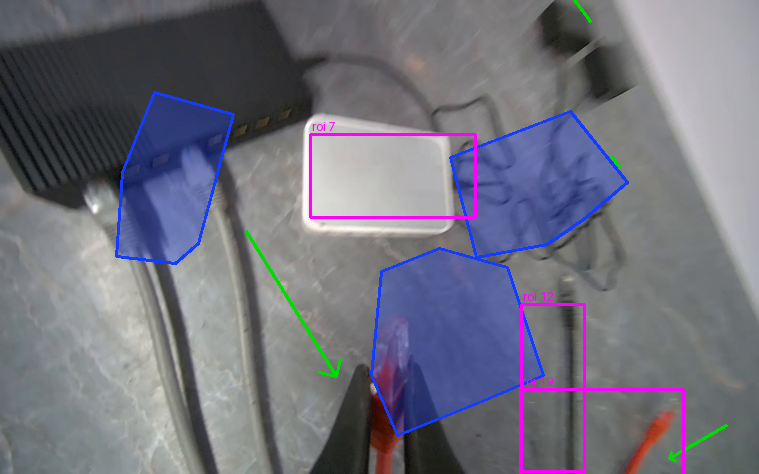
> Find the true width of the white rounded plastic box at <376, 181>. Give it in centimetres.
Best guess: 7.4 cm.
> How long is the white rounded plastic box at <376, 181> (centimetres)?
Looks like 10.6 cm.
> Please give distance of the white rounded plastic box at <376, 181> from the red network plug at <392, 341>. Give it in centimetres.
I'd say 11.1 cm.
